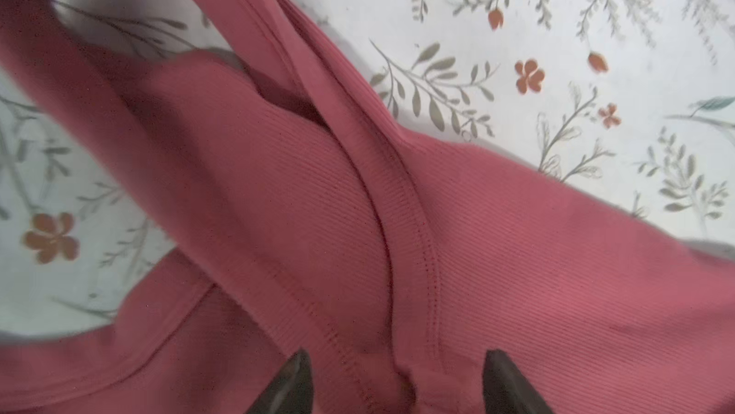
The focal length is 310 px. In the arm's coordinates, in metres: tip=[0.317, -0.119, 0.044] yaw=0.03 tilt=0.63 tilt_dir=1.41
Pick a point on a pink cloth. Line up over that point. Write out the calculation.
Pink cloth: pixel (370, 243)
Where the gripper would land: (390, 344)
Offset right in the image ≈ -0.009 m
Offset up in the image ≈ 0.036 m
Image right, in the arm's axes = (cos(yaw), sin(yaw)) = (cos(0.03), sin(0.03)) = (1.000, 0.030)
Image up, in the arm's axes = (-sin(yaw), cos(yaw)) = (-0.030, 1.000)
Move = offset right × image right + offset up × image up = -0.009 × (1.000, 0.030) + 0.036 × (-0.030, 1.000) = (-0.010, 0.036) m
New position = tip + move = (0.317, -0.119) + (-0.010, 0.036) = (0.307, -0.083) m
Distance to move = √((-0.010)² + 0.036²) = 0.037 m
Lined up before the move (within 0.02 m)? 0.037 ≥ 0.02, so no
